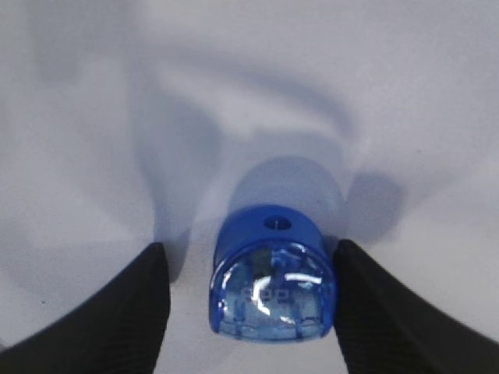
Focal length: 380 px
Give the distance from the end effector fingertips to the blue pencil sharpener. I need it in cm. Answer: 1.7 centimeters
